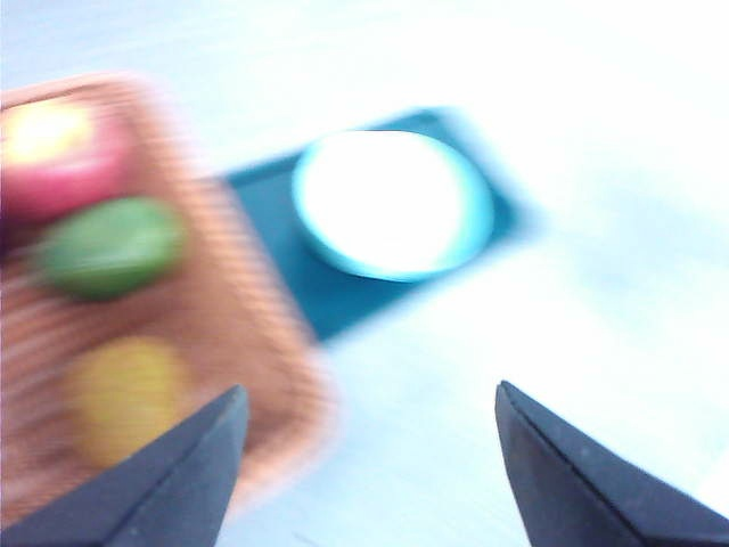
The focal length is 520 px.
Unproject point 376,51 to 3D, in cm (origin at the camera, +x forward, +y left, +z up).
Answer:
(52.7, -0.3, 22.6)

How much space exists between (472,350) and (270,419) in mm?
167

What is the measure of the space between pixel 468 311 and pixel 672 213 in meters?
0.277

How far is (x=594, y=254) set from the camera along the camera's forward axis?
47.9cm

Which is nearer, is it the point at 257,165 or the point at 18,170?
the point at 18,170

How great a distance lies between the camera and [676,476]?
1.300ft

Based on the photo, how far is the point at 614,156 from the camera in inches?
21.73

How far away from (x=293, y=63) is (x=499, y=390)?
446mm

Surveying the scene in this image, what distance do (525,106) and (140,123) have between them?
385 mm

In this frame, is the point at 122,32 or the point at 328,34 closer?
the point at 122,32

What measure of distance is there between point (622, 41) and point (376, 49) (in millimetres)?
339

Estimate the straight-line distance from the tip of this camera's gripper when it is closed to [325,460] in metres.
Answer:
0.231

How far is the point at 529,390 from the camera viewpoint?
396 millimetres

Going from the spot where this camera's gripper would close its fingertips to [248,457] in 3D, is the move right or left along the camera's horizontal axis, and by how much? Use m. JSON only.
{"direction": "left", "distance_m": 0.066}

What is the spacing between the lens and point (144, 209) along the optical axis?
31.3cm

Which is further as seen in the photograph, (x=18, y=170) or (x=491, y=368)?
(x=491, y=368)

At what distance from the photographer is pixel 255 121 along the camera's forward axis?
446 mm

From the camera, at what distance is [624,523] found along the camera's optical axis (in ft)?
0.230

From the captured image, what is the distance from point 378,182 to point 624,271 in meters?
0.248

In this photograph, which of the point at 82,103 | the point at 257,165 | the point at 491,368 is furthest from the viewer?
the point at 257,165

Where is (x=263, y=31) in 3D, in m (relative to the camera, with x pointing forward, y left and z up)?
(0.498, 0.105, 0.232)

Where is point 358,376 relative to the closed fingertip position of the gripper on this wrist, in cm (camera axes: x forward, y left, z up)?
(24.1, 1.1, -4.3)

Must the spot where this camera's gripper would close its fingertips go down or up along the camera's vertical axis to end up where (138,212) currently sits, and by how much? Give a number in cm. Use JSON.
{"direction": "up", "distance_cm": 6.7}

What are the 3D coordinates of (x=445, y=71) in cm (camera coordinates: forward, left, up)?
(54.1, -7.6, 21.2)

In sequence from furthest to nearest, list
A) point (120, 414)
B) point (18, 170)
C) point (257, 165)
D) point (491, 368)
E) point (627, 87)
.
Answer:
point (627, 87)
point (257, 165)
point (491, 368)
point (18, 170)
point (120, 414)

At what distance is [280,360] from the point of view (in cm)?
30.2

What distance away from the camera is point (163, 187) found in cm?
34.1
